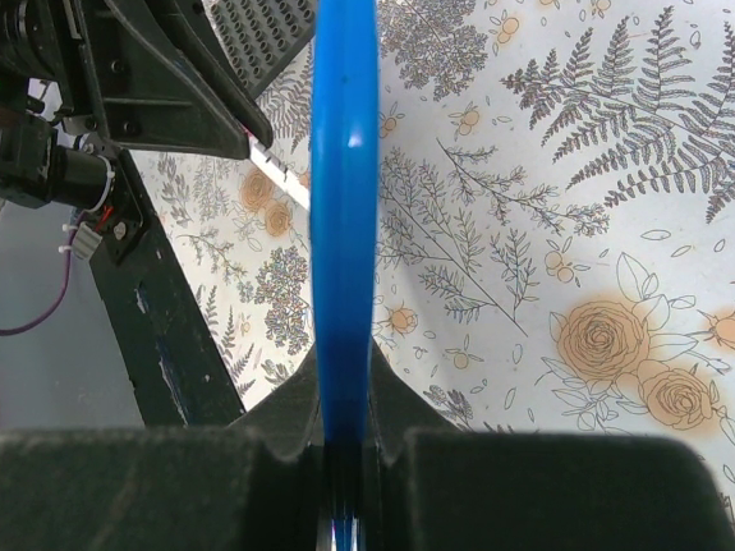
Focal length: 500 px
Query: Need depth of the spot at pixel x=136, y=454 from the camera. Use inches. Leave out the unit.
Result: 1.3
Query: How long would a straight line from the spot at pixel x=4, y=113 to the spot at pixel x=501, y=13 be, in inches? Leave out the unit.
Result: 13.2
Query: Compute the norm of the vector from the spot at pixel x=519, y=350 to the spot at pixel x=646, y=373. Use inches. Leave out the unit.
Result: 2.4
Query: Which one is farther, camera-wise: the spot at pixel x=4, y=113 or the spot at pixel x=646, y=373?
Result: spot at pixel x=4, y=113
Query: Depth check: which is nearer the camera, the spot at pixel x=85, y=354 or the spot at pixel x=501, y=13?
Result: spot at pixel x=501, y=13
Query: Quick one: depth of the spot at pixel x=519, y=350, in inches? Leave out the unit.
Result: 10.9
